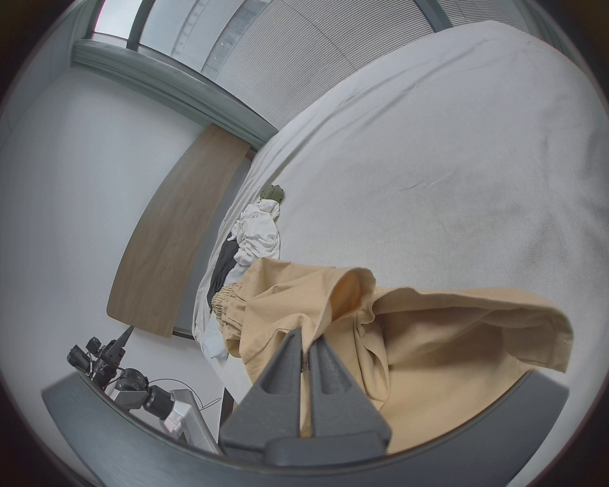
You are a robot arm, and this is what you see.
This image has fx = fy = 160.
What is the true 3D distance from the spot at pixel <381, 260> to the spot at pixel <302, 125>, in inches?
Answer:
32.4 in.
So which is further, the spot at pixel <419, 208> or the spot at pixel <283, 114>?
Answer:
The spot at pixel <283, 114>.
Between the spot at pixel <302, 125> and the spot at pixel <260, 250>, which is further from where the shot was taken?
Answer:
The spot at pixel <302, 125>.
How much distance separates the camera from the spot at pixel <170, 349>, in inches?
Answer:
27.2 in.
